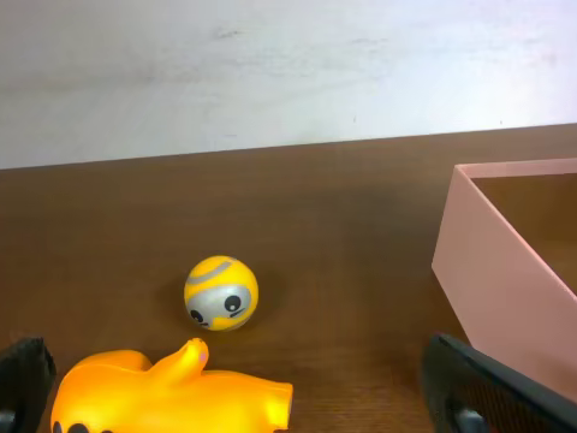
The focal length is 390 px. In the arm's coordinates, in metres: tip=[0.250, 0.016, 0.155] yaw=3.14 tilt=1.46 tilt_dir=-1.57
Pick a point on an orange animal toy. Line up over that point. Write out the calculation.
Orange animal toy: pixel (171, 395)
Spot straight below the gripper: below the image
Error right in the image: about -0.047 m
Error up in the image: about 0.068 m
Image right, in the arm's axes = (cos(yaw), sin(yaw)) = (cos(3.14), sin(3.14)) = (-1.000, 0.002)
Image up, in the arm's axes = (-sin(yaw), cos(yaw)) = (-0.002, -1.000)
Move = error right * image right + error up * image up = -0.047 * (-1.000, 0.002) + 0.068 * (-0.002, -1.000) = (0.047, -0.068) m
Target = tip + move = (0.250, 0.016) + (0.047, -0.068) = (0.297, -0.052) m
Distance to move = sqrt(0.047^2 + (-0.068)^2) = 0.083 m
Lined up before the move (within 0.02 m)? 0.083 >= 0.02, so no
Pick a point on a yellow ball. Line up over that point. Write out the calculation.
Yellow ball: pixel (221, 292)
Spot straight below the gripper: below the image
Error right in the image: about -0.022 m
Error up in the image: about 0.156 m
Image right, in the arm's axes = (cos(yaw), sin(yaw)) = (cos(3.14), sin(3.14)) = (-1.000, 0.002)
Image up, in the arm's axes = (-sin(yaw), cos(yaw)) = (-0.002, -1.000)
Move = error right * image right + error up * image up = -0.022 * (-1.000, 0.002) + 0.156 * (-0.002, -1.000) = (0.022, -0.156) m
Target = tip + move = (0.250, 0.016) + (0.022, -0.156) = (0.272, -0.140) m
Distance to move = sqrt(0.022^2 + (-0.156)^2) = 0.158 m
Lined up before the move (within 0.02 m)? 0.158 >= 0.02, so no
